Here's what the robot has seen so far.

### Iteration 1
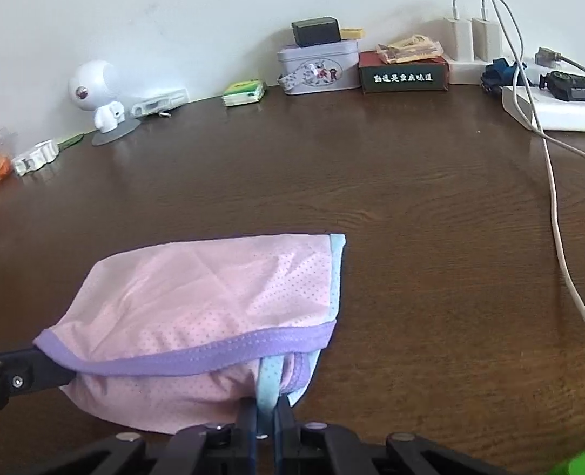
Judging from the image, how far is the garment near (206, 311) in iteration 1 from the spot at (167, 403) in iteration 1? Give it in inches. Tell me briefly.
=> Approximately 1.5 inches.
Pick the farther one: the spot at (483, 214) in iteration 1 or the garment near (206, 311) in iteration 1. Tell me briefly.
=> It's the spot at (483, 214) in iteration 1.

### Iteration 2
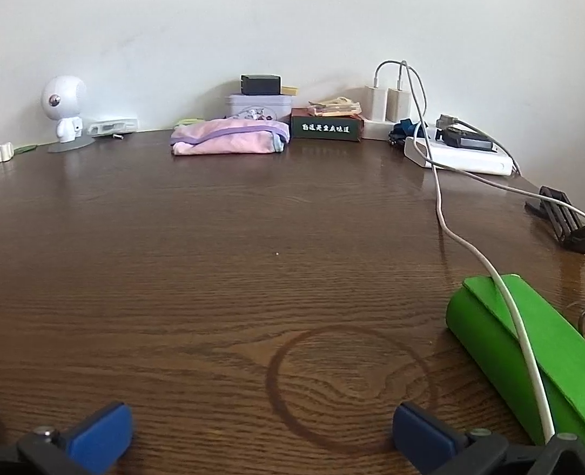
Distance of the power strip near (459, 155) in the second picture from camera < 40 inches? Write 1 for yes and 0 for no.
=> 1
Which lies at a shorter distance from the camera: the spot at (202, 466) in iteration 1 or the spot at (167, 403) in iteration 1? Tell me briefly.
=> Looks like the spot at (202, 466) in iteration 1.
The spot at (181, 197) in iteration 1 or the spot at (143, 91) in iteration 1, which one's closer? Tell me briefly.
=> The spot at (181, 197) in iteration 1 is in front.
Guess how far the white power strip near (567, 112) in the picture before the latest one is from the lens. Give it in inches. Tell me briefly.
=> The depth is 12.5 inches.
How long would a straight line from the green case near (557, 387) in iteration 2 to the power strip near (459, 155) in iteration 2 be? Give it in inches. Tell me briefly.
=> Close to 16.6 inches.
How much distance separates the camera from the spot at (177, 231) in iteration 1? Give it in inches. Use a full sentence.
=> The camera is 11.9 inches from the spot at (177, 231) in iteration 1.
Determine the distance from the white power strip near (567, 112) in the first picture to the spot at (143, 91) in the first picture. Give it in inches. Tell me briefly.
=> Looks like 24.0 inches.
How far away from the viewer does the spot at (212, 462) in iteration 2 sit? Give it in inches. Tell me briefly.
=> Around 5.2 inches.
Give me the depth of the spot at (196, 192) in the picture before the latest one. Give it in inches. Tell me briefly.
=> Approximately 13.7 inches.
